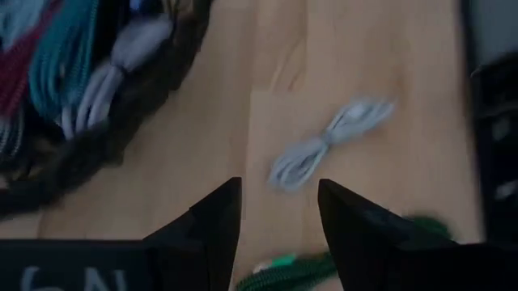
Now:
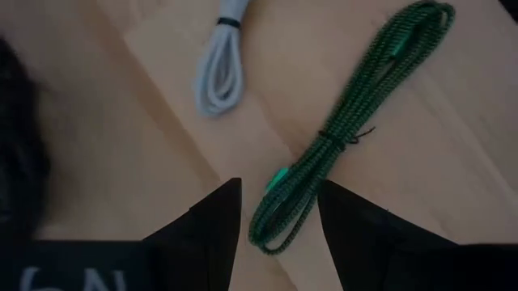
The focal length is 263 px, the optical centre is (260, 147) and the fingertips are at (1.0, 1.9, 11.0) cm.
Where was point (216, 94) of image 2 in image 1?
[288, 177]
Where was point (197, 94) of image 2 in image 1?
[276, 170]
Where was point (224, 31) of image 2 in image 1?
[320, 144]
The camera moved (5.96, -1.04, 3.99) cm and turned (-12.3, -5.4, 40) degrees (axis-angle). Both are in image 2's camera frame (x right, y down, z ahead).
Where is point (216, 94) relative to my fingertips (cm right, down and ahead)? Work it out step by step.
In image 1: (288, 177)
Lens distortion: small
With the camera's turn undone = (288, 177) rotated by (12.3, 5.4, -40) degrees = (306, 91)
Disparity in x = 306 - 216 = 90 px
Pixels from centre = 306 - 260 = 46 px
Depth = (focal length * move right - pixels from centre * move ahead) / disparity = (263 * 5.96 - 46 * 3.99) / 90 = (1567.48 - 183.54) / 90 = 1383.94 / 90 = 15.4 cm
Right of the camera = (x - centre x) * depth / focal length = (216 - 260) * 15.4 / 263 = -2.6 cm
Down from the camera = (y - centre y) * depth / focal length = (94 - 147) * 15.4 / 263 = -3.1 cm
Offset = (right, down, depth) - fingertips = (-2.6, -3.1, 15.4) - (1.0, 1.9, 11.0) = (-3.6, -5.0, 4.4) cm
Between the fingers? no
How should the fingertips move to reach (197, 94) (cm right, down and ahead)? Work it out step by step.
In image 1: (276, 170)
Lens distortion: small
With the camera's turn undone = (276, 170) rotated by (12.3, 5.4, -40) degrees = (292, 93)
Disparity in x = 292 - 197 = 95 px
Pixels from centre = 292 - 260 = 32 px
Depth = (focal length * move right - pixels from centre * move ahead) / disparity = (263 * 5.96 - 32 * 3.99) / 95 = (1567.48 - 127.68) / 95 = 1439.8 / 95 = 15.2 cm
Right of the camera = (x - centre x) * depth / focal length = (197 - 260) * 15.2 / 263 = -3.6 cm
Down from the camera = (y - centre y) * depth / focal length = (94 - 147) * 15.2 / 263 = -3.1 cm
Offset = (right, down, depth) - fingertips = (-3.6, -3.1, 15.2) - (1.0, 1.9, 11.0) = (-4.6, -5.0, 4.2) cm
Between the fingers? no
